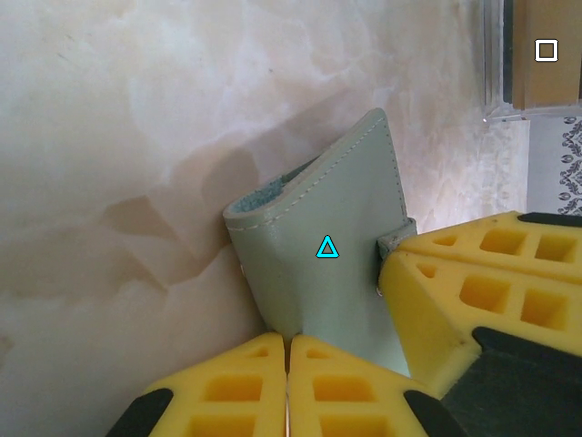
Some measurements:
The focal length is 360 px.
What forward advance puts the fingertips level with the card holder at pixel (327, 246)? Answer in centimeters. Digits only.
1.1
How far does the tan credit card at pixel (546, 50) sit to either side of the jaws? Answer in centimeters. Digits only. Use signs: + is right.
+18.1
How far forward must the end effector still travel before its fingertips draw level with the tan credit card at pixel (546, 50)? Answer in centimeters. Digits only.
20.8
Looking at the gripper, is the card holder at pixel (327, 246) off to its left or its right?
right
